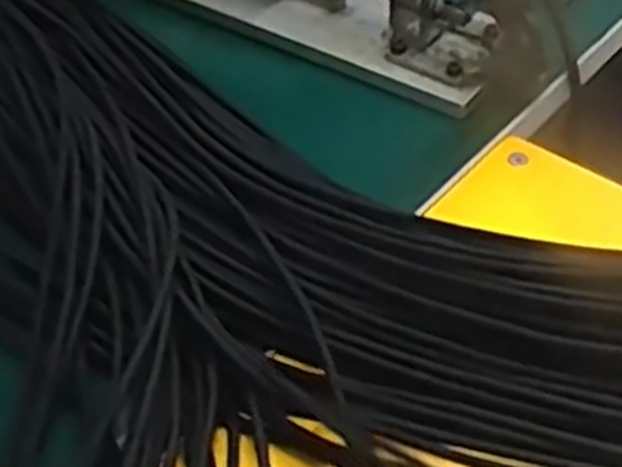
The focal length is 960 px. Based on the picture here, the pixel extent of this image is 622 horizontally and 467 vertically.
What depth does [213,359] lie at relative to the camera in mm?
379

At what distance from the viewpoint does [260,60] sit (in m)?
0.568

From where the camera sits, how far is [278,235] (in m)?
0.417

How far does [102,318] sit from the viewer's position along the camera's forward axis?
1.310 ft

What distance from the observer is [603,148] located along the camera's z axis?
1812 mm

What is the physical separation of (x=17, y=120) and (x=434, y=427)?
24.7 cm

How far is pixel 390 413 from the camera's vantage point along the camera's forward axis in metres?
0.368

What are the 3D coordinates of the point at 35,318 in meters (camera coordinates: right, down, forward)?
(-0.106, 0.032, 0.403)

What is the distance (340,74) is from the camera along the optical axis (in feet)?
1.765

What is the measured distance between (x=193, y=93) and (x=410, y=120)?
0.370 feet

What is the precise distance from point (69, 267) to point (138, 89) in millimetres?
120

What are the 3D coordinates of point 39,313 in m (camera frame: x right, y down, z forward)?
(-0.104, 0.030, 0.401)

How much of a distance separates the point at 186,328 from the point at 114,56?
19.1cm

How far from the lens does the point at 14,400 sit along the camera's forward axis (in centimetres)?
39.0

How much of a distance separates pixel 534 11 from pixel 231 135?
0.165m

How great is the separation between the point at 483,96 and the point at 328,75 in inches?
3.77

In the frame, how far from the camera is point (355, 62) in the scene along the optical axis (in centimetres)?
52.6

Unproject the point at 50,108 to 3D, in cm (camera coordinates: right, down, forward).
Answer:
(-11.7, -5.8, 46.5)
